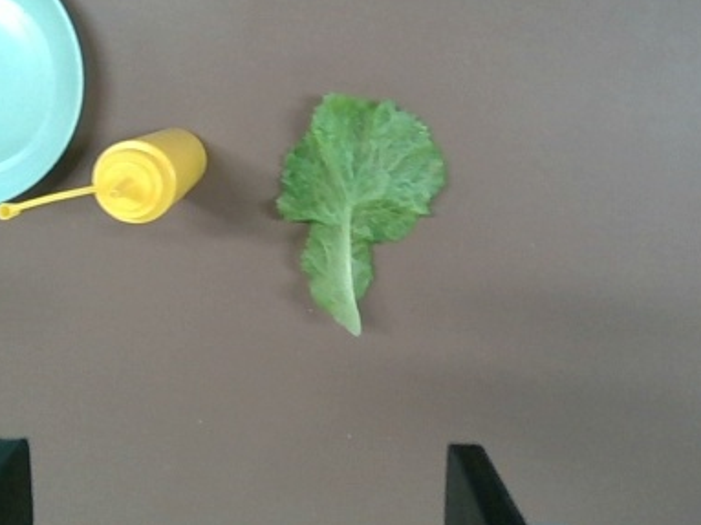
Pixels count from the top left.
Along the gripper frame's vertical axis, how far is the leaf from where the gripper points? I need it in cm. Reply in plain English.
Roughly 4.4 centimetres up.

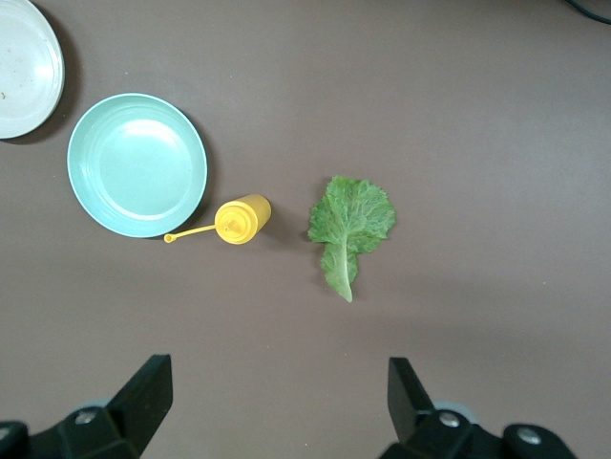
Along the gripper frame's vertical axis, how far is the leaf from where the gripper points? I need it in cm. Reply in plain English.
Roughly 3.5 centimetres up.

